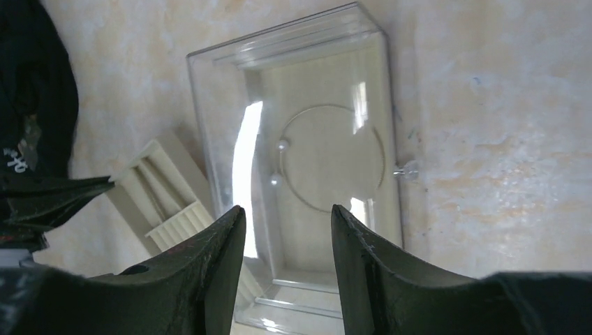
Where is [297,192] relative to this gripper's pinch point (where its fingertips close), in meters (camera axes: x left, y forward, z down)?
(-0.006, 0.182, 0.004)

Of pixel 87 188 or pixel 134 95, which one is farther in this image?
pixel 134 95

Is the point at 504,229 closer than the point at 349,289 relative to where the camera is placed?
No

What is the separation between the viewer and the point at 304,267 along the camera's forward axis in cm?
34.7

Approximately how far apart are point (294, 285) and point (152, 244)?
200 millimetres

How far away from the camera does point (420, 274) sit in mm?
70

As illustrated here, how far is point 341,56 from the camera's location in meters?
0.282

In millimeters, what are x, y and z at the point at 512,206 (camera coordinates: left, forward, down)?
(-179, 247, 31)

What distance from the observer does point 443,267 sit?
0.922ft

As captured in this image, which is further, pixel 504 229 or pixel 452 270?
pixel 452 270

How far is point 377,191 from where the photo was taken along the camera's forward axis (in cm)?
29.4

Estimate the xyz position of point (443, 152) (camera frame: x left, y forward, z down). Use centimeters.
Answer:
(-12.8, 26.2, -1.5)

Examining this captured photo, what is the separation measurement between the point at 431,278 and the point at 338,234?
0.062 metres

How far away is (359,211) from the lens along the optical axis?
1.002 ft

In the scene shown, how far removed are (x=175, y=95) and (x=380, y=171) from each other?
267mm

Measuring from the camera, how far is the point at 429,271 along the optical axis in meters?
0.072

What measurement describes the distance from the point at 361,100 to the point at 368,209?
107mm

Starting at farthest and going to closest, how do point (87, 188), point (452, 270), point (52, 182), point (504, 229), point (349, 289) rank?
point (87, 188)
point (52, 182)
point (452, 270)
point (504, 229)
point (349, 289)

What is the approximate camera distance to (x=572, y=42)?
212mm

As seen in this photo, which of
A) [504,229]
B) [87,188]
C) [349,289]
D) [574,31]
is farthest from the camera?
[87,188]

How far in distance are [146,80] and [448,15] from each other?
355 millimetres

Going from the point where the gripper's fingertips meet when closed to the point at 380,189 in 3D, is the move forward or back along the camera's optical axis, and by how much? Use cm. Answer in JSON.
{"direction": "forward", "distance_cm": 14.3}

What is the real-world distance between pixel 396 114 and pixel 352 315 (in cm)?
21.3

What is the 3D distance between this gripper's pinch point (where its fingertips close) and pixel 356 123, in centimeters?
16.6

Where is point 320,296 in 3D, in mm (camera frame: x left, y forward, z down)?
(-28, 344, 145)

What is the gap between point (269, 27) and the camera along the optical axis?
307 mm

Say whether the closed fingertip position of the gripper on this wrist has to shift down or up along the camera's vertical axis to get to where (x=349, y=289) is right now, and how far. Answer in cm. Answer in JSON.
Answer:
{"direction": "down", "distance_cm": 2.1}
